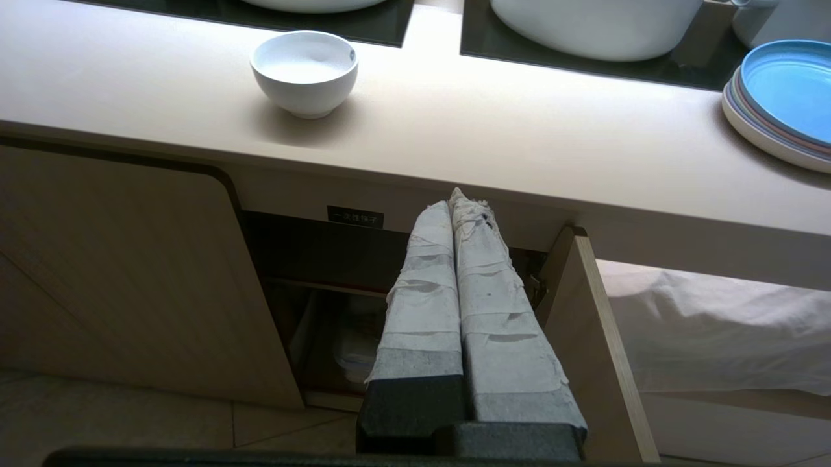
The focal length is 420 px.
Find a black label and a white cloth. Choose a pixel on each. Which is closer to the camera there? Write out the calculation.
Black label: pixel (341, 215), depth ≈ 49.4 cm
White cloth: pixel (722, 333), depth ≈ 74.6 cm
Depths: 49.4 < 74.6
Closer to the camera: black label
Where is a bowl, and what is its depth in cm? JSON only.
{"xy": [304, 62], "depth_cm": 49.3}
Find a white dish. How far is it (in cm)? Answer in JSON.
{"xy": [760, 140], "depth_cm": 48.3}
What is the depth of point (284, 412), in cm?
115.6
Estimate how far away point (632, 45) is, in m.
0.59
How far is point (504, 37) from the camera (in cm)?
62.6
